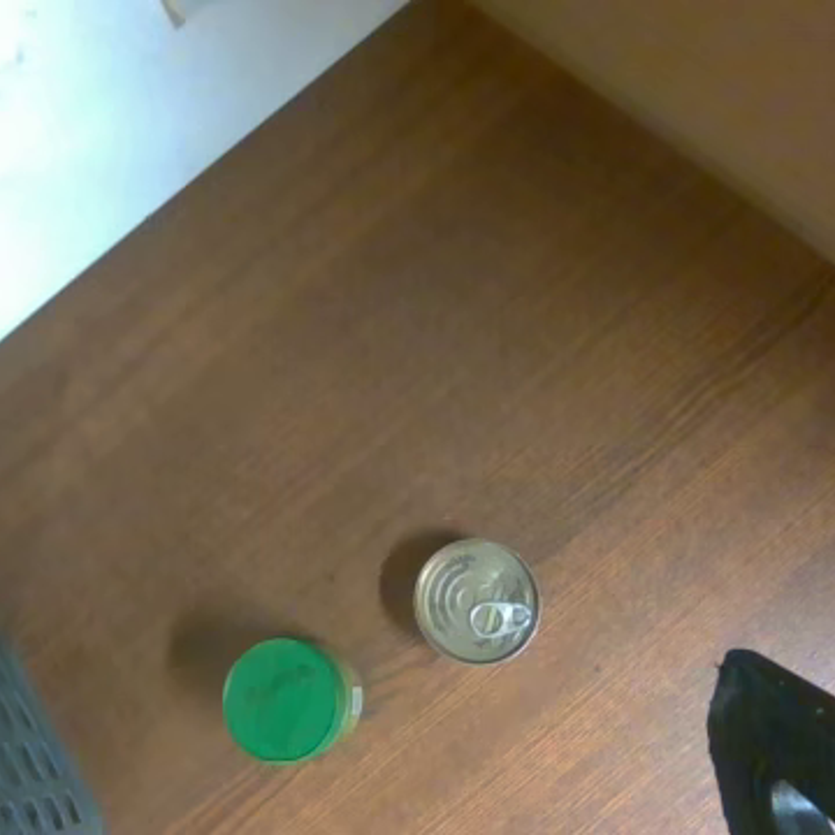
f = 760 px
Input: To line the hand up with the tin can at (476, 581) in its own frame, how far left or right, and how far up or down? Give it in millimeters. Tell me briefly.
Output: You'd move 89 mm to the right and 213 mm down.
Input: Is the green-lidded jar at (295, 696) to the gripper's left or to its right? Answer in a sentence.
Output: To center on the green-lidded jar at (295, 696), the arm must translate left.
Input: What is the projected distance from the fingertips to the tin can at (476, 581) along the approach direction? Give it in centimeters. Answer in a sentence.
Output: Measured along the approach axis, the fingertips are short of the tin can at (476, 581) by 30.6 cm.
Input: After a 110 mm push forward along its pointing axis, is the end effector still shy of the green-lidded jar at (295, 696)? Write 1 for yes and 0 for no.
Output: 1
